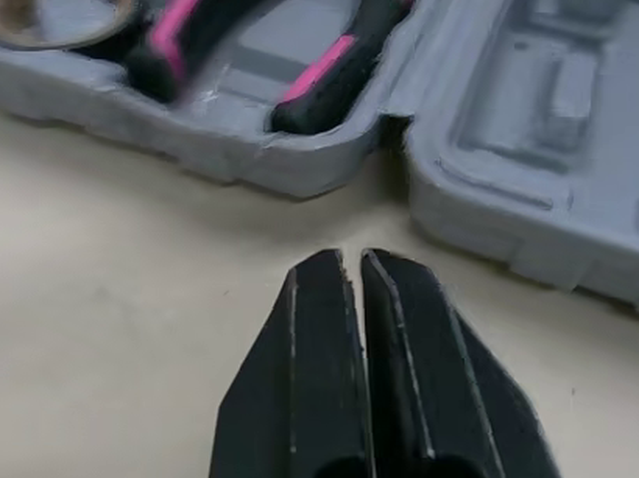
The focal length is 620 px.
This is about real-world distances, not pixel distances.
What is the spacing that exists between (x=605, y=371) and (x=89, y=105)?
12.9 centimetres

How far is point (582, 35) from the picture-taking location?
0.168 meters

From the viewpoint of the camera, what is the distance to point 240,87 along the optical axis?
0.528 ft

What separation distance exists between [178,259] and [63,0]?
88 millimetres

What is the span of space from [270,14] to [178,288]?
0.290ft

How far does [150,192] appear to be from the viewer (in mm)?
145

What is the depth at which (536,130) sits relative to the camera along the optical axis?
142 millimetres

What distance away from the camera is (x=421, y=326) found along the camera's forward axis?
69 mm

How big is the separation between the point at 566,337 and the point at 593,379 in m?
0.010

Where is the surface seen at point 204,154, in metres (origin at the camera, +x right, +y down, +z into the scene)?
(-0.026, -0.019, 0.141)

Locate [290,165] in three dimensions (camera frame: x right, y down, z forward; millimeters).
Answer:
(-6, -16, 136)

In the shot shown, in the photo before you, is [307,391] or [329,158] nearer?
[307,391]

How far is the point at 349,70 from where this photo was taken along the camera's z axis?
0.152 m

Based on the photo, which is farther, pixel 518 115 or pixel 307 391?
pixel 518 115

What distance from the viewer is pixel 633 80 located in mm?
158

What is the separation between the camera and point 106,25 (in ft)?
0.531

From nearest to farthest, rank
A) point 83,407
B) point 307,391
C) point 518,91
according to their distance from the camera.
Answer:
1. point 307,391
2. point 83,407
3. point 518,91

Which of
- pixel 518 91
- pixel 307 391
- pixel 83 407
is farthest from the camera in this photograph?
pixel 518 91

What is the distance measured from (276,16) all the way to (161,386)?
110 millimetres

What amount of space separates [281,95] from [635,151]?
8.5 centimetres

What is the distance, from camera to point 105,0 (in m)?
0.172

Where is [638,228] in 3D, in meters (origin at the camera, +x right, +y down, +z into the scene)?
(0.066, -0.002, 0.123)
